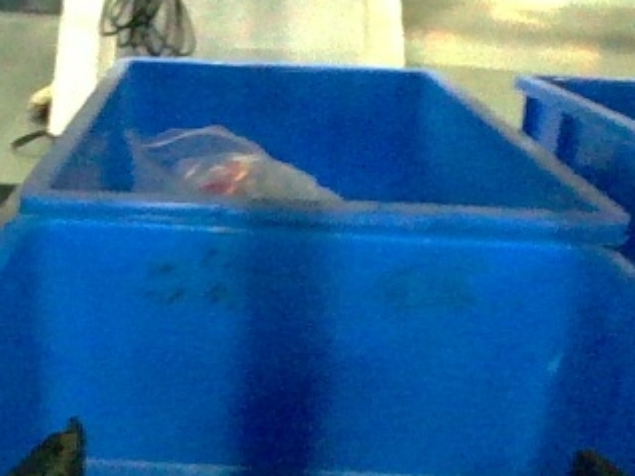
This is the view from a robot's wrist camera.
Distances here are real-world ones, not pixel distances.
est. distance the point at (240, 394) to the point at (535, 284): 17.6 centimeters
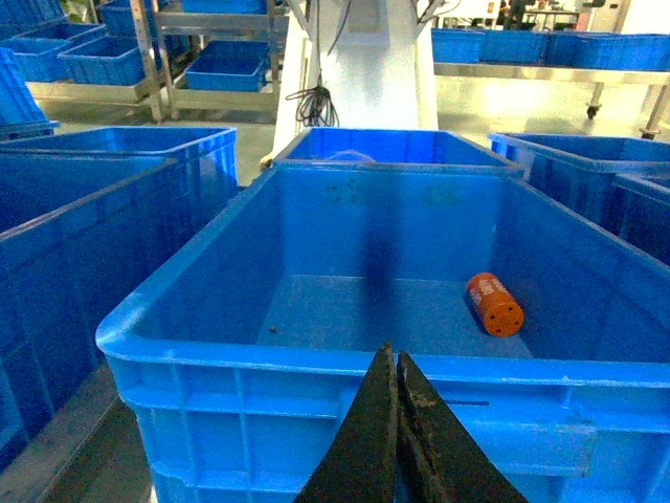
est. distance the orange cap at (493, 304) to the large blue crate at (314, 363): 35.4 centimeters
